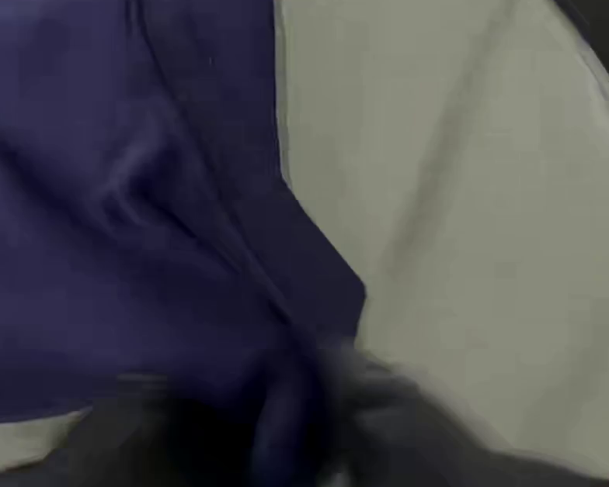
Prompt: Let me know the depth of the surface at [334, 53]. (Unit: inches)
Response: 7.9 in.

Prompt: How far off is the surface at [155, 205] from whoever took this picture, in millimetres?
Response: 151 mm.

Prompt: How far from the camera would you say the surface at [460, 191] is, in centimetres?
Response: 17.5 cm.

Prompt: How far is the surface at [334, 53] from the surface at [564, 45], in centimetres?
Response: 14.2 cm.

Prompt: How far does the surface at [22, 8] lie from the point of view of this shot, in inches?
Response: 6.8 in.

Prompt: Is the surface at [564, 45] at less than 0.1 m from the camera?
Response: No.

